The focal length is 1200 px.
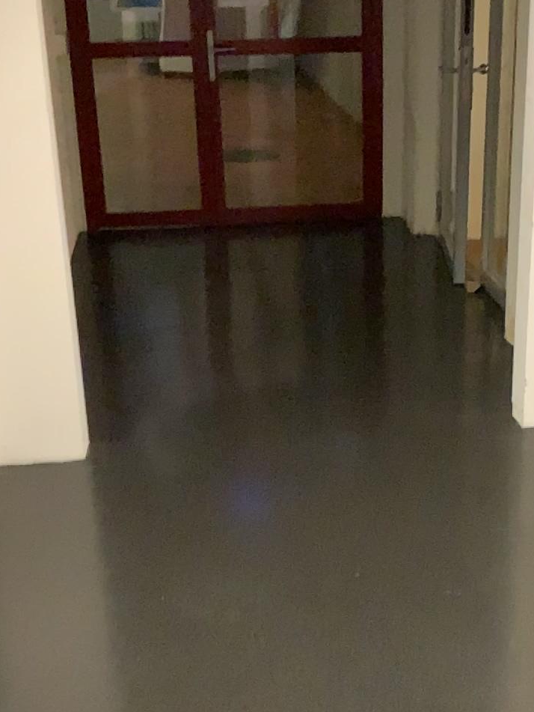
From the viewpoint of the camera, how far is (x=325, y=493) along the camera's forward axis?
366 cm

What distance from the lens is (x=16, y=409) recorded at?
393 centimetres

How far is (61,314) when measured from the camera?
397 cm

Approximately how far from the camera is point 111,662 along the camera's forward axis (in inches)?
112

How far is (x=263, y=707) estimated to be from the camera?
264 centimetres

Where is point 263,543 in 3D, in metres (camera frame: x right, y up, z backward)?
(-0.01, -0.53, -3.38)

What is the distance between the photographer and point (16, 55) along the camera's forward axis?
3.62 meters

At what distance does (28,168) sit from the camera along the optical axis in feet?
12.3

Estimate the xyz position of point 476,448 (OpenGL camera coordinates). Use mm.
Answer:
(694, -307, -3915)

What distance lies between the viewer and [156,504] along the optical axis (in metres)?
3.65

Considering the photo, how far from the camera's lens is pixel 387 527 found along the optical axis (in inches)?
135
